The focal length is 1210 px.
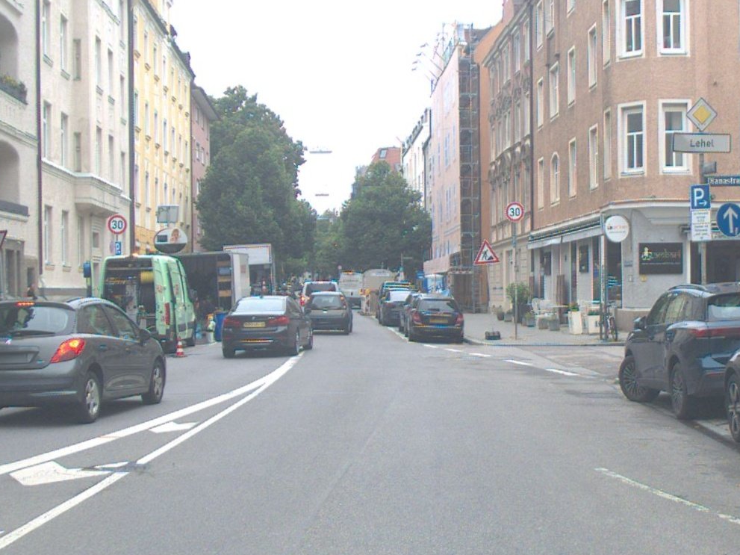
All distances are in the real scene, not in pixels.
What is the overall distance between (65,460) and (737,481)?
20.2 ft

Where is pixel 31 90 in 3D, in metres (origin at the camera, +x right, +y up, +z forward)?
(-11.48, 6.08, 41.83)

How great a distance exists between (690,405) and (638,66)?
23547mm

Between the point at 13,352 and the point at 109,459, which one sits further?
the point at 13,352

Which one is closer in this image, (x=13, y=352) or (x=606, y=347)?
(x=13, y=352)

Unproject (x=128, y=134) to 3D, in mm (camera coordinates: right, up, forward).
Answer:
(-12069, 6795, 61228)

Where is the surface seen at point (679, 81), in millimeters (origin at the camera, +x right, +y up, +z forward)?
(9461, 5712, 36476)

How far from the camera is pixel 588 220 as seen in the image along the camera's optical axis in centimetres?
4318

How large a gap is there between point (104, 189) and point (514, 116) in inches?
824

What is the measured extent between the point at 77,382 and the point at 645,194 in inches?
1011

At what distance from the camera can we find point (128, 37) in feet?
203

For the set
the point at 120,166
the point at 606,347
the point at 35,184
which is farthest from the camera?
the point at 120,166

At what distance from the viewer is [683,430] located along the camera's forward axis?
1397 centimetres

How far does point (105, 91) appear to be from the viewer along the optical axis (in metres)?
52.1

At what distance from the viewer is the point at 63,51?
1881 inches

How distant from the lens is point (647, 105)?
120 feet

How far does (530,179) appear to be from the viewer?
57.1 meters

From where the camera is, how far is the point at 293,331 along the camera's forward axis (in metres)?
29.5

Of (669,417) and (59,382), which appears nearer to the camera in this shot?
(59,382)

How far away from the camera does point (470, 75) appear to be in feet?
241

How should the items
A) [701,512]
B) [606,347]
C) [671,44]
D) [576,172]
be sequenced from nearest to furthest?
[701,512]
[606,347]
[671,44]
[576,172]

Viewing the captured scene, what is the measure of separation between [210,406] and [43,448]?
470 cm

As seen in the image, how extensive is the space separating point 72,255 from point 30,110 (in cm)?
778
